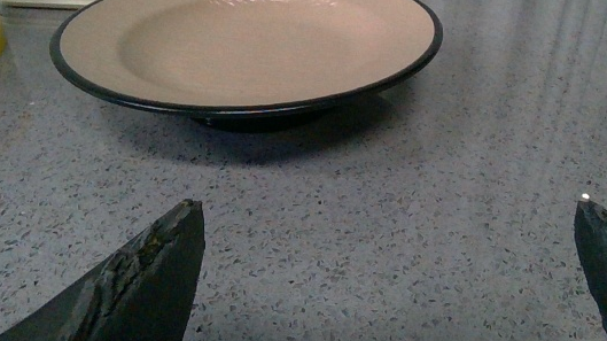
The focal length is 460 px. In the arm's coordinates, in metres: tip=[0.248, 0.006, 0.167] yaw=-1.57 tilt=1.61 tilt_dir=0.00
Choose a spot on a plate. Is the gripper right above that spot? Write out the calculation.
Plate: at (244, 36)
Spot straight below the gripper: below the image
Gap right in the image ≈ -0.079 m
Gap up in the image ≈ 0.236 m
Image right, in the arm's axes = (cos(yaw), sin(yaw)) = (cos(-1.57), sin(-1.57)) = (0.001, -1.000)
Image up, in the arm's axes = (-sin(yaw), cos(yaw)) = (1.000, 0.001)
Move = gap right · image right + gap up · image up = -0.079 · (0.001, -1.000) + 0.236 · (1.000, 0.001) = (0.236, 0.079) m
Target = tip + move = (0.248, 0.006) + (0.236, 0.079) = (0.484, 0.085) m
Distance to move = √(0.236² + 0.079²) = 0.249 m
Lined up (within 0.02 m)? 0.249 ≥ 0.02, so no
